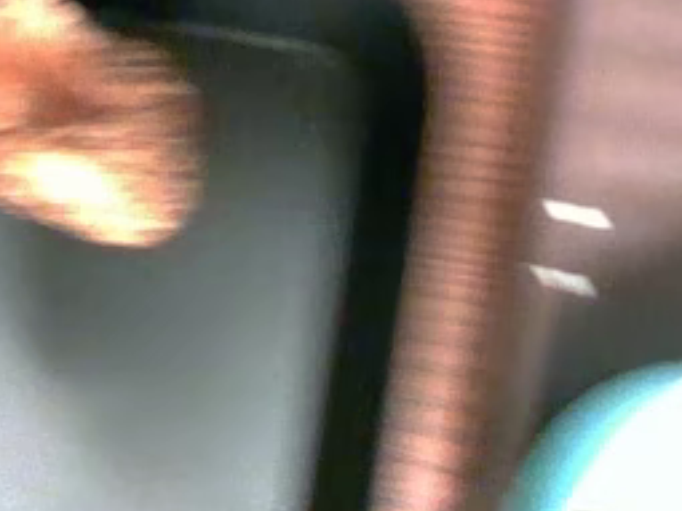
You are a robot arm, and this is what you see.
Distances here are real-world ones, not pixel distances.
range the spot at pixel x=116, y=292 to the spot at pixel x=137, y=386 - 21 mm
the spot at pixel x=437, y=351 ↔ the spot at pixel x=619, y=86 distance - 78 mm
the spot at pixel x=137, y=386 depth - 189 mm
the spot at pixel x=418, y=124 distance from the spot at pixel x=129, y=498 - 102 mm
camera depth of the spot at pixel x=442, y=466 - 208 mm
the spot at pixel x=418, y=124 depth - 174 mm
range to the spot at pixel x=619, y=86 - 215 mm
